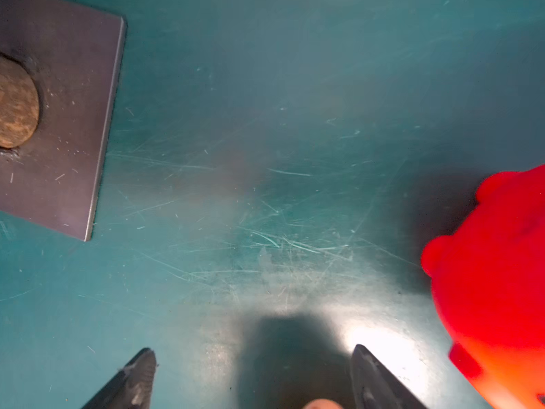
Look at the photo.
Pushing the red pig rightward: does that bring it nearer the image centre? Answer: no
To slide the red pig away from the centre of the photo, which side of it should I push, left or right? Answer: left
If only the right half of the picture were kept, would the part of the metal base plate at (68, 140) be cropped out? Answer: yes
